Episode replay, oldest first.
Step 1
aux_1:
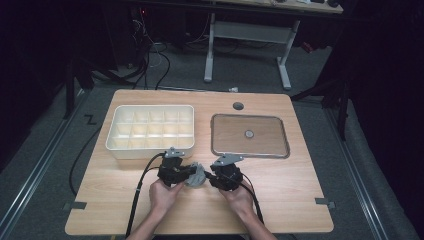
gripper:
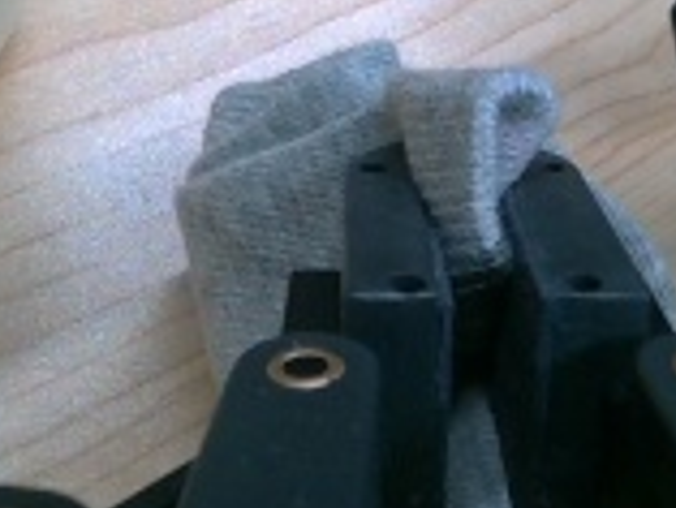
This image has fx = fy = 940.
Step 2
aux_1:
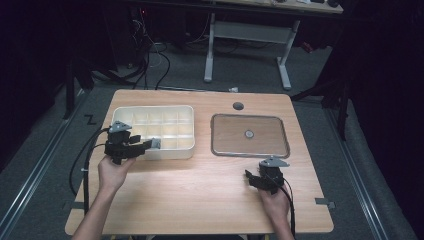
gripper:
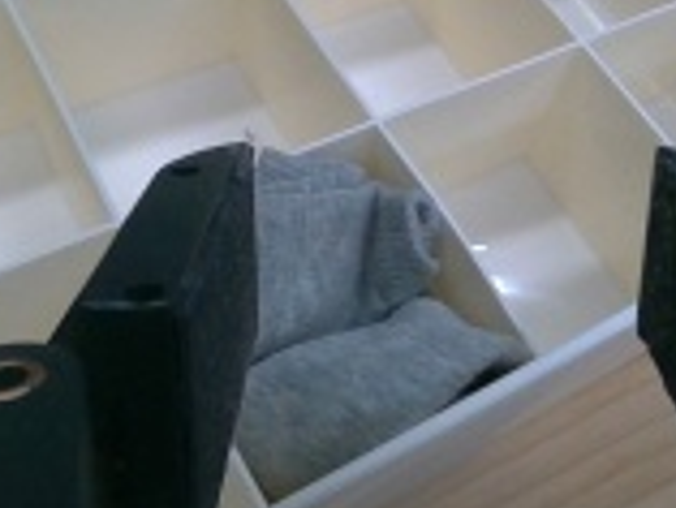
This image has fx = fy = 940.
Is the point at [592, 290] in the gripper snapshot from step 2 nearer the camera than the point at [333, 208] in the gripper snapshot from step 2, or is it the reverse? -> That would be the point at [333, 208] in the gripper snapshot from step 2.
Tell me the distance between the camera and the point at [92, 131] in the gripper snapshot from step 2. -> It's roughly 24.5 centimetres from the lens.
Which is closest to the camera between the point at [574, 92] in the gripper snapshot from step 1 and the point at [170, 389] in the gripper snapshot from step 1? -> The point at [170, 389] in the gripper snapshot from step 1 is closest.
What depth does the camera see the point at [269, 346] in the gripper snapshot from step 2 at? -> 17.7 centimetres from the camera.
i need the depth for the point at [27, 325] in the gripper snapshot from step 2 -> Its depth is about 19.1 centimetres.
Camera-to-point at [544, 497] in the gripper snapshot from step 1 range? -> Estimated at 7.4 centimetres.
